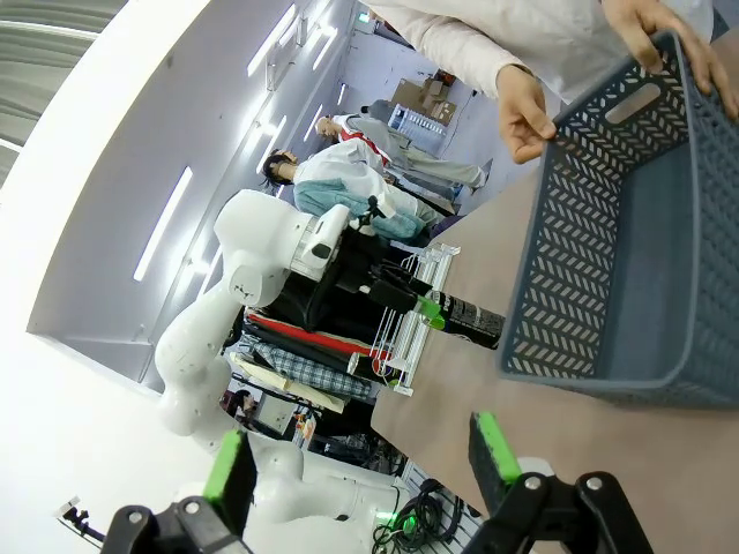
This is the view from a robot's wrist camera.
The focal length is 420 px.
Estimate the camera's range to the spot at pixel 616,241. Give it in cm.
~47.2 cm
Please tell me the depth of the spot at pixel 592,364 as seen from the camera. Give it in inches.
~17.1 in
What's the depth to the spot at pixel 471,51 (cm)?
~54.9 cm
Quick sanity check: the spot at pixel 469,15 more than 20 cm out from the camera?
yes
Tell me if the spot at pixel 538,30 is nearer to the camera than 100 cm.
yes
